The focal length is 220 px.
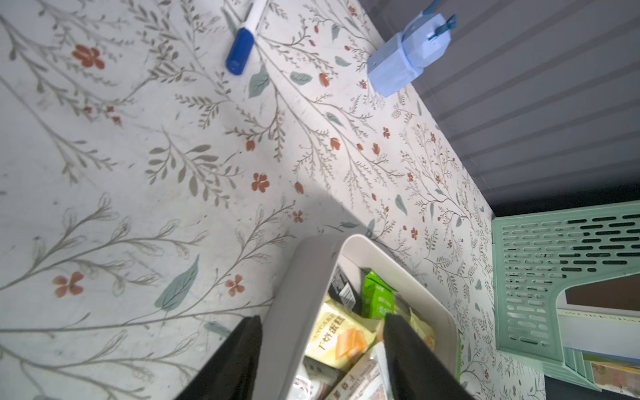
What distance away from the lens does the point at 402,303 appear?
249 millimetres

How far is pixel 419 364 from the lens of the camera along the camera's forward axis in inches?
2.60

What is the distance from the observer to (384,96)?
1.112ft

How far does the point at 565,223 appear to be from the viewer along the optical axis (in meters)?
0.423

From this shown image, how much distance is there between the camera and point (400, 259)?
0.295 meters

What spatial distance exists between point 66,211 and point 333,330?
18.2cm

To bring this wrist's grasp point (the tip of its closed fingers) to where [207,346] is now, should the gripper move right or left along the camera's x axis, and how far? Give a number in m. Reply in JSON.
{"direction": "left", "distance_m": 0.075}

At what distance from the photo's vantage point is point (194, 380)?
0.205 feet

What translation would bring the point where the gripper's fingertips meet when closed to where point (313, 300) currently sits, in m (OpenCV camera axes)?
(-0.004, 0.011, 0.052)

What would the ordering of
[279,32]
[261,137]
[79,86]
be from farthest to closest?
1. [279,32]
2. [261,137]
3. [79,86]

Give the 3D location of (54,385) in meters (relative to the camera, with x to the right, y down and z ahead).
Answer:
(-0.130, 0.085, 0.110)

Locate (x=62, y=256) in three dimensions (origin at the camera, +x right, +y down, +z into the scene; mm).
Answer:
(-137, 28, 119)

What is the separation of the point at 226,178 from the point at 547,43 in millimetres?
471

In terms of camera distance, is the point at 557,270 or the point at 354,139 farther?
the point at 557,270

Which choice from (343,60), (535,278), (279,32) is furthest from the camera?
(535,278)

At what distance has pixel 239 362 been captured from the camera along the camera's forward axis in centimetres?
7.3

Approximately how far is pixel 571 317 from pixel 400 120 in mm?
421

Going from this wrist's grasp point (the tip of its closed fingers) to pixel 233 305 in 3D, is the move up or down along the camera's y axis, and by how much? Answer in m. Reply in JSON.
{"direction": "down", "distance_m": 0.022}

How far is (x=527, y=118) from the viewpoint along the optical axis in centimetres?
39.9

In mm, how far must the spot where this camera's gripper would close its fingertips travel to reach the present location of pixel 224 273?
99

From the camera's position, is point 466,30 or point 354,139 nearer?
point 354,139

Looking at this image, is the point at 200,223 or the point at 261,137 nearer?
the point at 200,223

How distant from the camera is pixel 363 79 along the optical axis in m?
0.317

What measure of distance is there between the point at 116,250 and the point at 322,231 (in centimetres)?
15.5

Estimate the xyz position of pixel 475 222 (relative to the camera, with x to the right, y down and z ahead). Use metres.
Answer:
(0.325, 0.044, 0.465)

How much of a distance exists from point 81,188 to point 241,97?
12.6 cm

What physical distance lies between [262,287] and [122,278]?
0.088m
